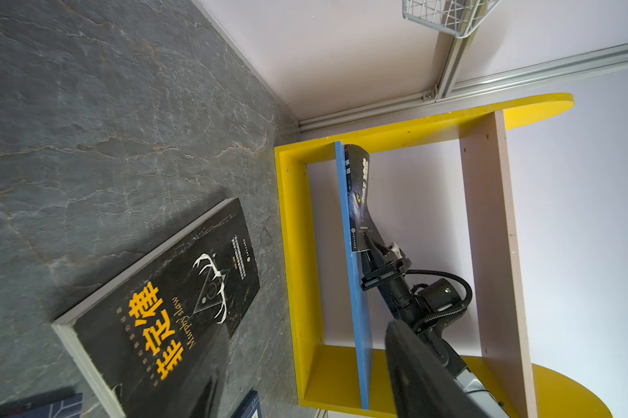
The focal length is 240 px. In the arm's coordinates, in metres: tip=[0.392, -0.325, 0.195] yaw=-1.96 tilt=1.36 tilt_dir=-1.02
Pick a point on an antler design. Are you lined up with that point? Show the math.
Antler design: at (221, 292)
Spot straight below the gripper: (23, 335)
Offset right in the picture ≈ 0.163 m
Offset up in the picture ≈ 0.038 m
Picture right, in the arm's axes = (cos(yaw), sin(yaw)) = (cos(-1.96), sin(-1.96)) = (-0.379, -0.925)
Picture up, in the arm's axes = (-sin(yaw), cos(yaw)) = (0.925, -0.379)
Move = offset right · picture right + offset up · picture up = 0.163 · (-0.379, -0.925) + 0.038 · (0.925, -0.379) = (-0.027, -0.165) m
Target = tip + move = (0.392, -0.325) + (-0.027, -0.165) = (0.365, -0.490) m
Distance to move = √((-0.027)² + (-0.165)²) = 0.167 m
Lined up (within 0.02 m)? 0.167 ≥ 0.02, so no
